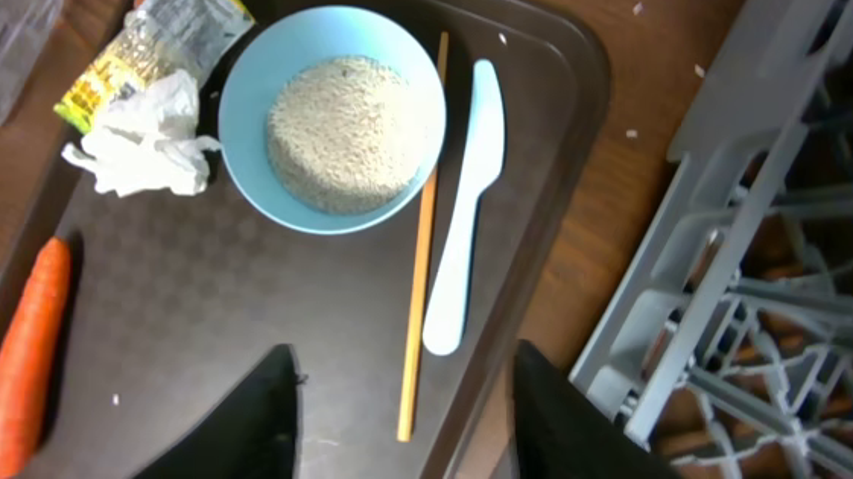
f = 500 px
Q1. How far is the carrot at (12, 403) from where the fingertips are? Use inches. Reply in plain English.
A1. Straight-line range from the fingertips to the carrot at (12, 403): 12.1 inches.

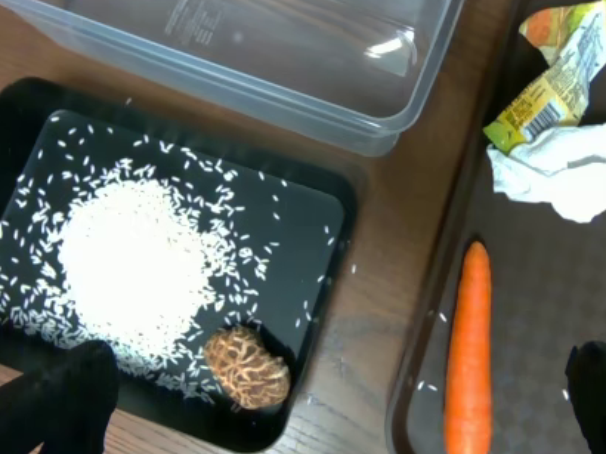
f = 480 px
Q2. How far is the black tray at (318, 204) from where the fingertips are? Use inches. Reply in plain English.
A2. Straight-line range from the fingertips to the black tray at (318, 204): 10.3 inches.

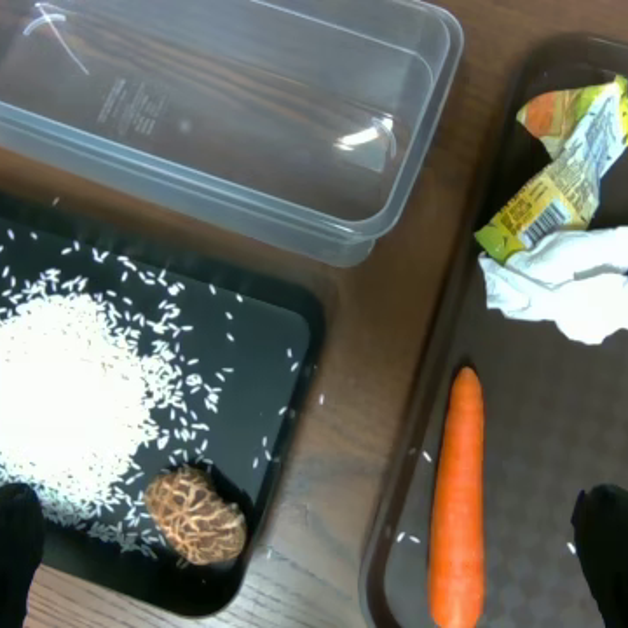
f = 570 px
Q3. How far is the orange carrot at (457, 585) from where the fingertips are? Use inches. Reply in plain English.
A3. Straight-line range from the fingertips to the orange carrot: 9.6 inches.

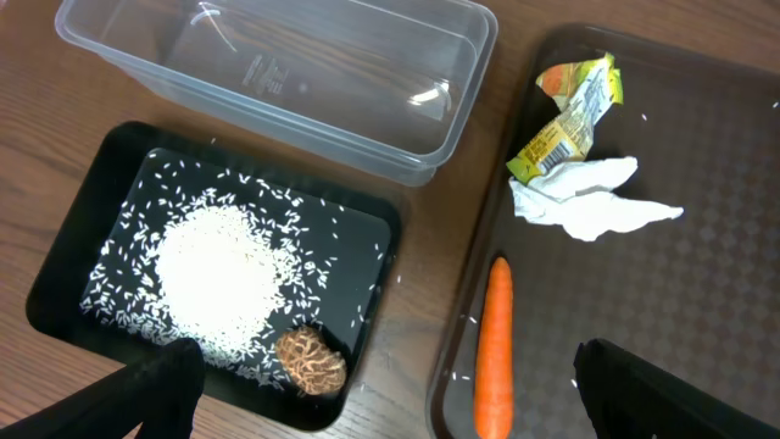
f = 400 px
Q4. How far is the white tissue from where the fingertips are? Use inches. Reply in plain English.
A4. Straight-line range from the fingertips to the white tissue: 10.9 inches.

